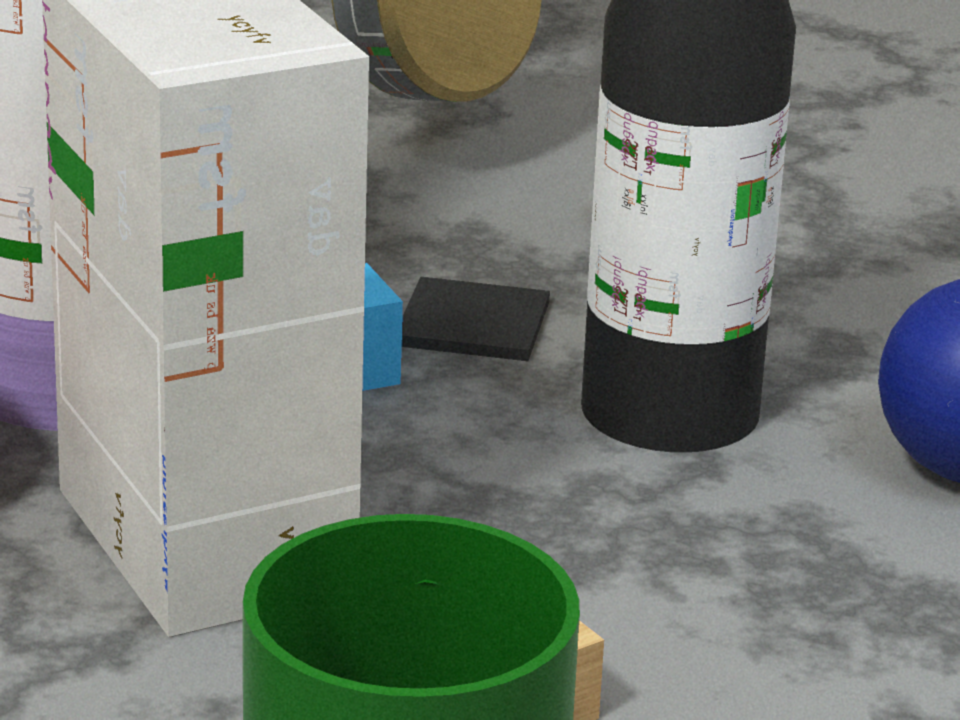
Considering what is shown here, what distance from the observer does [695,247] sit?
35.13 inches

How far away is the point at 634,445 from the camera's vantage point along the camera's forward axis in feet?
3.05

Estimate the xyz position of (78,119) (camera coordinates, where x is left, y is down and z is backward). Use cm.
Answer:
(11.4, -6.8, -80.4)

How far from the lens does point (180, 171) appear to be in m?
0.75

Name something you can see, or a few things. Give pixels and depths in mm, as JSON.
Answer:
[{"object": "box", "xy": [205, 285], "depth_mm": 772}]

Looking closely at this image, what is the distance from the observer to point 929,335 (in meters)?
0.89

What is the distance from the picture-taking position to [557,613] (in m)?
0.66

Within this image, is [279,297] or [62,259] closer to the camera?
[279,297]

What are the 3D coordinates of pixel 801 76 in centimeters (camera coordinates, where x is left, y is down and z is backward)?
(-13.8, -12.2, -122.3)

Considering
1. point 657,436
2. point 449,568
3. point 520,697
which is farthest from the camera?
point 657,436

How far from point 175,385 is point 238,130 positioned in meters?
0.07

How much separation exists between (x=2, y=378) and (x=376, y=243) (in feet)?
0.61

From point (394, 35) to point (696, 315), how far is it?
0.688 feet

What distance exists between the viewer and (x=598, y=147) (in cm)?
90.4

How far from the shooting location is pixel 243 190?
2.508 ft

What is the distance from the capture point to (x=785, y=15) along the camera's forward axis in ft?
2.88

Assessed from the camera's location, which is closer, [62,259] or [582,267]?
[62,259]

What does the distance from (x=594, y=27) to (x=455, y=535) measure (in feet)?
2.04
